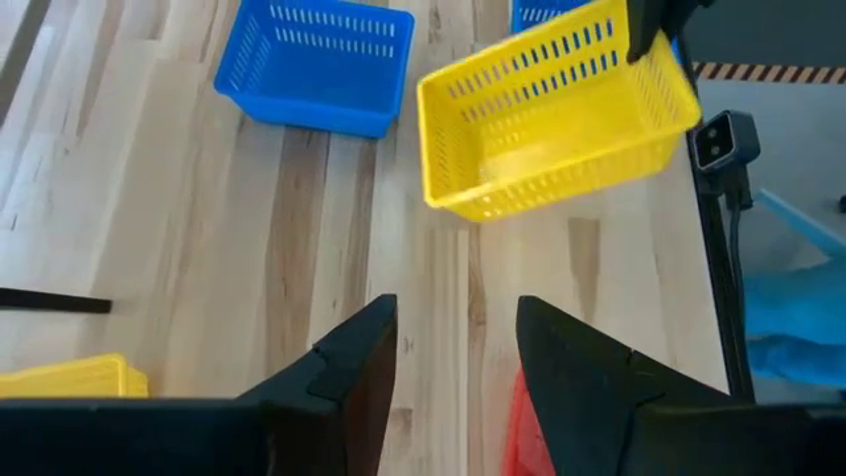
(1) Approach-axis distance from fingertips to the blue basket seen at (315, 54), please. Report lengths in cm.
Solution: approx. 37.8 centimetres
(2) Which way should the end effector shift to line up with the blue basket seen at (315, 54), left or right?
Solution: left
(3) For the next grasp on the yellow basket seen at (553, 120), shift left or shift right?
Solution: right
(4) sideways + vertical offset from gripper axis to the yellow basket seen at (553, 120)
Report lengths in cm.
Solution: 9.3 centimetres to the right, 2.9 centimetres up
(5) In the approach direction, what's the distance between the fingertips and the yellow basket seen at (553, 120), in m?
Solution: approx. 0.266 metres
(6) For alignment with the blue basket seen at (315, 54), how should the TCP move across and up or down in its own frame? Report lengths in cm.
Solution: 12.5 centimetres to the left, 8.7 centimetres up
